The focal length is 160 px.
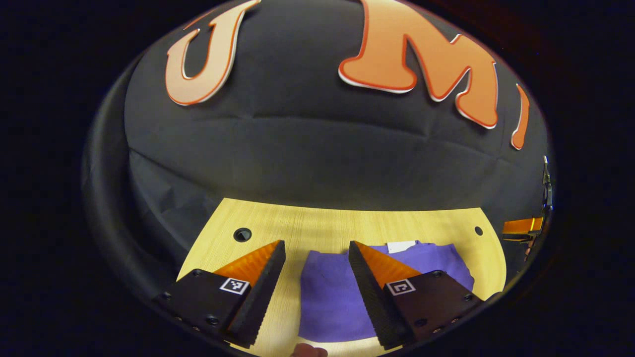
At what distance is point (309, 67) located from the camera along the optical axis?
19.0 cm

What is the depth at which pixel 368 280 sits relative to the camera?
8.1cm

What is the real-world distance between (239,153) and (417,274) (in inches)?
15.07

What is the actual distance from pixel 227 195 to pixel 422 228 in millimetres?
653

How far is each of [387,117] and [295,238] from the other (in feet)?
1.301

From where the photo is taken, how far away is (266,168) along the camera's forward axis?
1.159ft

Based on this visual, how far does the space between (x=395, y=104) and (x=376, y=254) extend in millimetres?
257

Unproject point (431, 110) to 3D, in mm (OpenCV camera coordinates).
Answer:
(212, -152, 206)

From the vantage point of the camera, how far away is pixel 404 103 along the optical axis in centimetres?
21.2

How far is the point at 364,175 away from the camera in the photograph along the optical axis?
1.122 feet

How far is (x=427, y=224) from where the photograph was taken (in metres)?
0.423

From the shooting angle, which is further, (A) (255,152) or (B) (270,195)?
(B) (270,195)

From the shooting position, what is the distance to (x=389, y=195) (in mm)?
390

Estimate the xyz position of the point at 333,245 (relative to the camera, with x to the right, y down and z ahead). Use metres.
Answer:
(0.045, 0.190, 0.389)

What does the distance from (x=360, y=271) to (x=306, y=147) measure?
0.852 ft

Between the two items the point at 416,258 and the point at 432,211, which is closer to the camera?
the point at 416,258

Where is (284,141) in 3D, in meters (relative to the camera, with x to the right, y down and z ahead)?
(-0.064, -0.092, 0.297)

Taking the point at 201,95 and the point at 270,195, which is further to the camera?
the point at 270,195

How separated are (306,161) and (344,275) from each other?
1.014 ft

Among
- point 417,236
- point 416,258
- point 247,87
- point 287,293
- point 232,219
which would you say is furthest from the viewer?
point 232,219

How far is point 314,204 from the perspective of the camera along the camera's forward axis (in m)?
0.446

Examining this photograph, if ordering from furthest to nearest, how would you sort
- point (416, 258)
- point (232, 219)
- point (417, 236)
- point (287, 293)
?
point (232, 219) > point (417, 236) > point (416, 258) > point (287, 293)

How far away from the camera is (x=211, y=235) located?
0.394 metres
